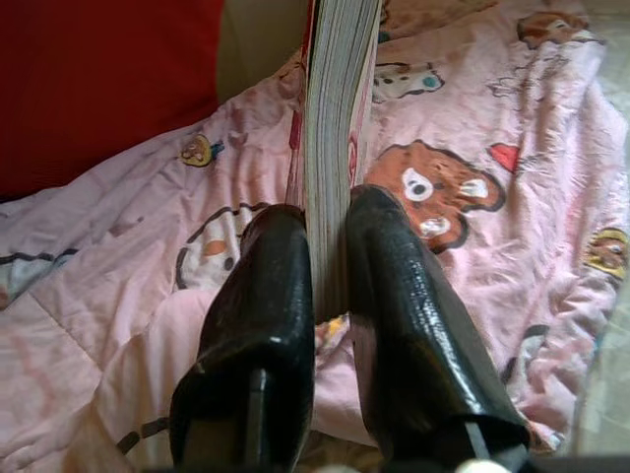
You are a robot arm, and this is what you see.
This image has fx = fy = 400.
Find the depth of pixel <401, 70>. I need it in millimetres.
849 mm or so.
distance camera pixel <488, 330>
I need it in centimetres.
Around 40 cm.
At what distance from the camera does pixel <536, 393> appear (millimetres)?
Roughly 356 mm.
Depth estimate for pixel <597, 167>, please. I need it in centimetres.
That's 56 cm.
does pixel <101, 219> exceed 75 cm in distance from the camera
No
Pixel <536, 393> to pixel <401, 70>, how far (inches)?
Straight line: 28 in.
